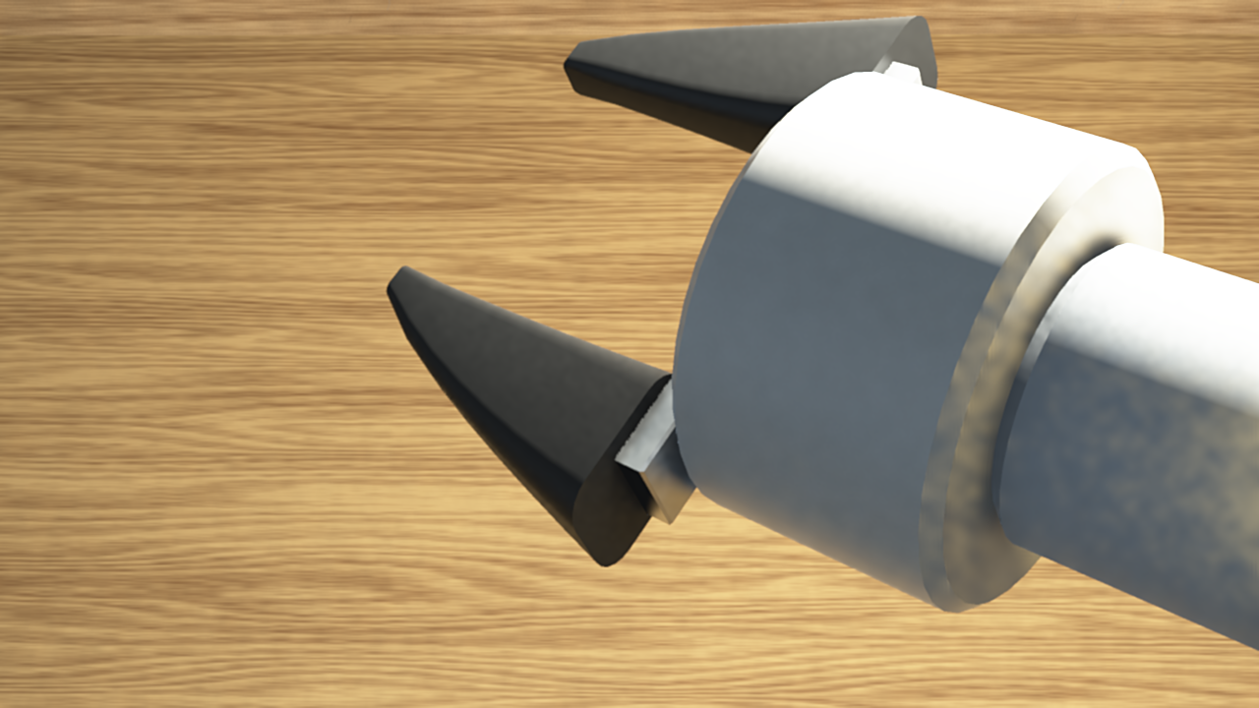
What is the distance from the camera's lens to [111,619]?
0.693m

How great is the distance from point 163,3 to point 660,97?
24.65 inches

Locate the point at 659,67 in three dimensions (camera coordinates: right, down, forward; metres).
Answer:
(0.006, -0.055, 0.325)

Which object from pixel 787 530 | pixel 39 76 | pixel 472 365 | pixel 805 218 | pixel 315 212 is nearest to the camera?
pixel 805 218

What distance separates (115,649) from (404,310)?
0.430 meters

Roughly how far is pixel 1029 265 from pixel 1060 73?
667 millimetres

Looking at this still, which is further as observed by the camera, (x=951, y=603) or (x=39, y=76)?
(x=39, y=76)

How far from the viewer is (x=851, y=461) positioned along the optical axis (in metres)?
0.248

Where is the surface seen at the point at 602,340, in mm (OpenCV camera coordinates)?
(-12, -6, 773)

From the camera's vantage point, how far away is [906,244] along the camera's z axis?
24.3cm

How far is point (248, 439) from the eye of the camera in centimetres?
74.5

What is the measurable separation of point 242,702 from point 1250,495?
20.33 inches

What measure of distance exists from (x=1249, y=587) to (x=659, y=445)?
0.302 feet

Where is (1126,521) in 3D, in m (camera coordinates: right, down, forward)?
(0.071, 0.024, 0.239)

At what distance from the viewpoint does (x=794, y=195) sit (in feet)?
0.835

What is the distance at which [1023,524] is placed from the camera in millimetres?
253

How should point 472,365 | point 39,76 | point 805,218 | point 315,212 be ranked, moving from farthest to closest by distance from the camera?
1. point 39,76
2. point 315,212
3. point 472,365
4. point 805,218

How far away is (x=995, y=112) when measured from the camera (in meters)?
0.265

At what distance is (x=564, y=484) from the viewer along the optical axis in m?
0.272

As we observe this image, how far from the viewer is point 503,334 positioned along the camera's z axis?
0.979 feet

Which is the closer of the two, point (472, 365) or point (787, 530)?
point (787, 530)

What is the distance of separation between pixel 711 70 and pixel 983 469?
105 mm
